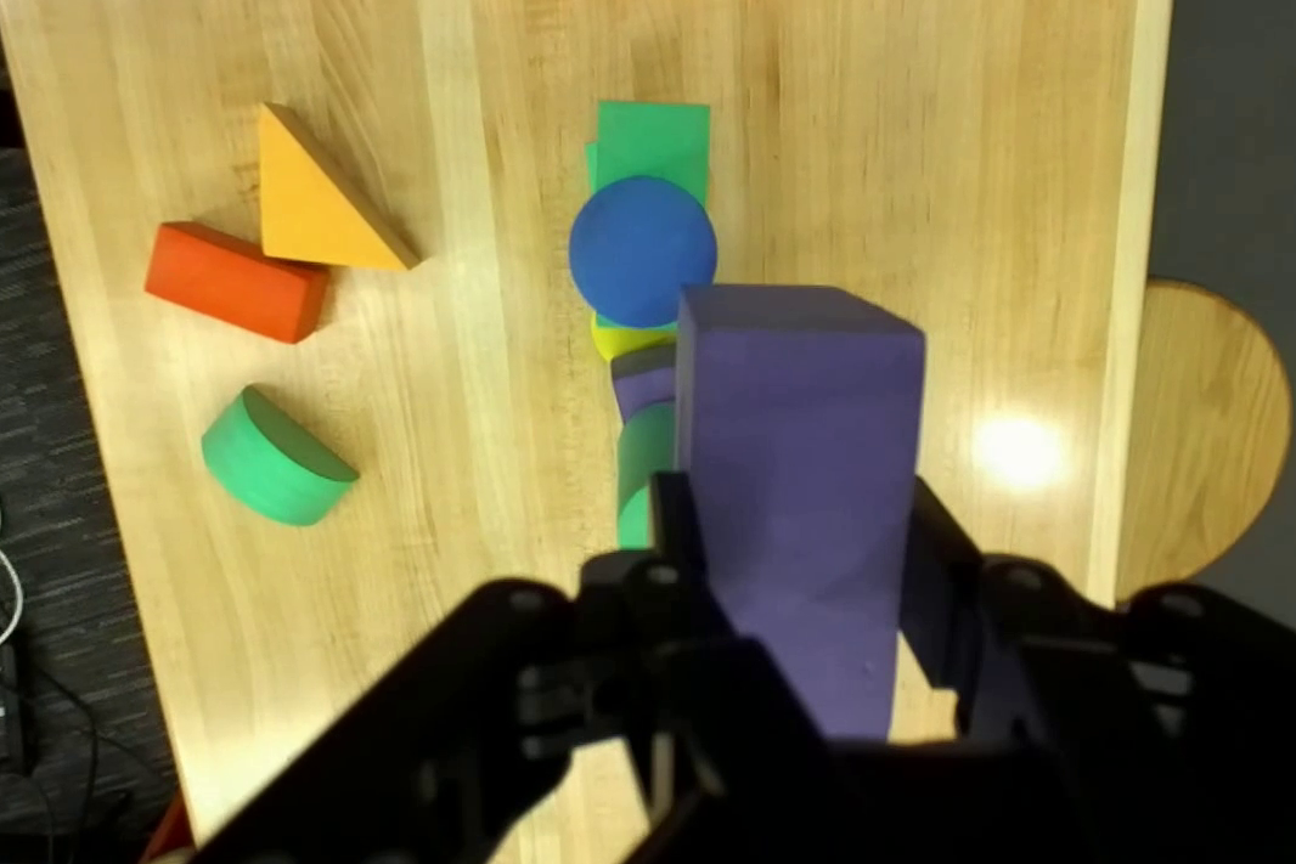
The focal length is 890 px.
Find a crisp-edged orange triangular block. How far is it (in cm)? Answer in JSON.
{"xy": [316, 208], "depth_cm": 44.1}
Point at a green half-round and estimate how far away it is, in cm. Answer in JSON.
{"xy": [274, 467], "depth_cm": 47.1}
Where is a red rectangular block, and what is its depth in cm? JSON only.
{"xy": [234, 282], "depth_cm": 44.5}
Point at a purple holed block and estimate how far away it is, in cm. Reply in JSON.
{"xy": [803, 486], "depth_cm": 15.3}
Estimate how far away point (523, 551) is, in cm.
53.6
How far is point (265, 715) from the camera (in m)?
0.556
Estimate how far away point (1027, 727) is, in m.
0.101
